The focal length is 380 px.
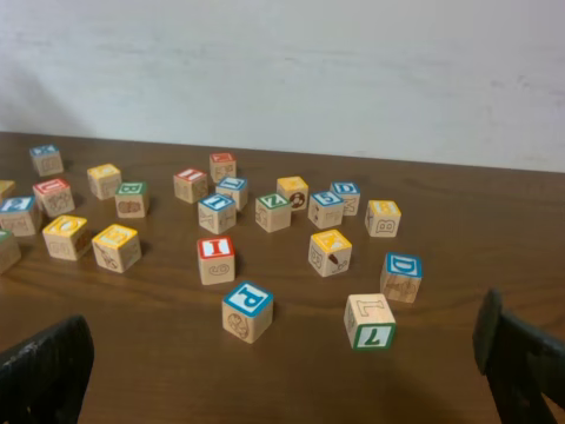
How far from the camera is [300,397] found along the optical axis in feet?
0.858

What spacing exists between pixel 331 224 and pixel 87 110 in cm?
43.3

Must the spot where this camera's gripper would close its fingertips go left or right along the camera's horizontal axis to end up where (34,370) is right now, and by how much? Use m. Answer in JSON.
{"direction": "left", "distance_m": 0.046}

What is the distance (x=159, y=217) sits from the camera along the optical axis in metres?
0.437

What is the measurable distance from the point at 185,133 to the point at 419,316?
44.8cm

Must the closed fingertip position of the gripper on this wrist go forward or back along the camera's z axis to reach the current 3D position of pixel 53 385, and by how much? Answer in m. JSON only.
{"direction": "back", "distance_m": 0.018}

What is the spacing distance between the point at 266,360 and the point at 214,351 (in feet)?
0.131

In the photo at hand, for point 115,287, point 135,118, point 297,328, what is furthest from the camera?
point 135,118

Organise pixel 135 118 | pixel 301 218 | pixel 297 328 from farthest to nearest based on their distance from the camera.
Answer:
pixel 135 118, pixel 301 218, pixel 297 328

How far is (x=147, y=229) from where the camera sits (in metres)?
0.418

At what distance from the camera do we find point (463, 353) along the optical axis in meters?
0.301

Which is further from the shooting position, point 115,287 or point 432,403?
point 115,287

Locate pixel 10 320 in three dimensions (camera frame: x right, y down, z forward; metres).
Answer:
(-0.217, 0.087, 0.301)

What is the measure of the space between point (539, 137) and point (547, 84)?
82 millimetres

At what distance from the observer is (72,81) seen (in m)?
0.576

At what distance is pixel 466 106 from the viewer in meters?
0.572

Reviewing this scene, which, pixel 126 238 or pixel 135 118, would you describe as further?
pixel 135 118

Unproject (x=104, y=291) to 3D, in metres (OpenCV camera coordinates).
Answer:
(-0.157, 0.070, 0.334)

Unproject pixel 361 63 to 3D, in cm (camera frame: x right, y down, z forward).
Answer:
(11.4, -21.4, 54.7)

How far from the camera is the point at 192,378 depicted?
26.9 cm

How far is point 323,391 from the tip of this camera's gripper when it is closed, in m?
0.196

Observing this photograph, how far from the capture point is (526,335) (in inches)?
3.11

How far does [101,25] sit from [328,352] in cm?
52.9

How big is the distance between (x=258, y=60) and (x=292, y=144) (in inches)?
5.39

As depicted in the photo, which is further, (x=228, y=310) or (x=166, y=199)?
(x=166, y=199)

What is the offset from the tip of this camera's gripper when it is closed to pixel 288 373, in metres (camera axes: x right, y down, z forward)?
(0.005, 0.083, 0.182)

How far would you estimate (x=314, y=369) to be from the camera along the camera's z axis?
0.922 ft
